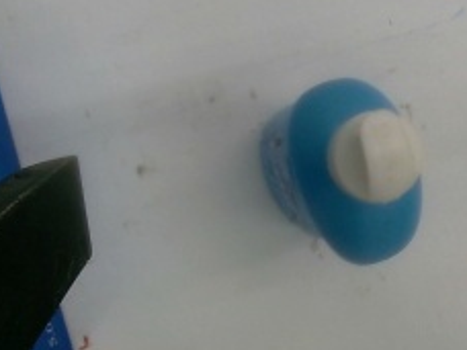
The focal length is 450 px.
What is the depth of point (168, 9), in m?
0.342
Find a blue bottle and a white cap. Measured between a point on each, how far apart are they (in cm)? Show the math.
Blue bottle: pixel (338, 146), depth ~ 15.7 cm
White cap: pixel (375, 150), depth ~ 14.9 cm
Difference in the image plane ~ 1.1 cm
Depth difference = 15.7 - 14.9 = 0.8 cm
Total distance = sqrt(difference in the image plane**2 + depth difference**2) = sqrt(1.1**2 + 0.8**2) = 1.4 cm
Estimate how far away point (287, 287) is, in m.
0.343
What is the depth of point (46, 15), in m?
0.335
